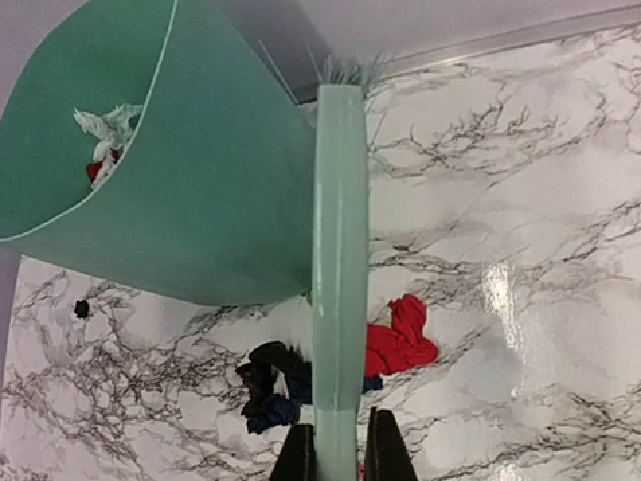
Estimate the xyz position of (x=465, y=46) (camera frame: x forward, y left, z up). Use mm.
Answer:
(444, -155, 203)

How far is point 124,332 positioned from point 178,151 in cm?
37.8

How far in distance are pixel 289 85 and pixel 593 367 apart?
0.437m

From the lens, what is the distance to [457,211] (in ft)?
1.309

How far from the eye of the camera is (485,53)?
1.419ft

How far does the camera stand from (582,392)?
0.305 metres

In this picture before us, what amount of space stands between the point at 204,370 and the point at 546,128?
16.24 inches

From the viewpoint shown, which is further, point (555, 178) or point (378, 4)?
point (378, 4)

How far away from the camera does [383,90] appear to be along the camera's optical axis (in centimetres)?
47.6

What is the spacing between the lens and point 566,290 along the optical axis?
1.099ft

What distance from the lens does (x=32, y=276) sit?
67.5cm

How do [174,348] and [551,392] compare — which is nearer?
[551,392]

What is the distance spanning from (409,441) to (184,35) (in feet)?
1.111

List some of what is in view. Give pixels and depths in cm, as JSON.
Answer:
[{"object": "red scrap", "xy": [398, 339], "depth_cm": 37.1}, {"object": "green hand brush", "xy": [339, 278], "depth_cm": 7.9}, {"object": "black scrap", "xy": [268, 379], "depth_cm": 41.2}]

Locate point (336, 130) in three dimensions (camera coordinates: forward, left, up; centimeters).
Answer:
(8.7, -0.3, 2.1)

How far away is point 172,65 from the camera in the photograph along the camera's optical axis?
0.746 ft

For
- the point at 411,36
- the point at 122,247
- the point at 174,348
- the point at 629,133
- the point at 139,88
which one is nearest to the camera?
the point at 122,247

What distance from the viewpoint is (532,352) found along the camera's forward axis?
333 mm
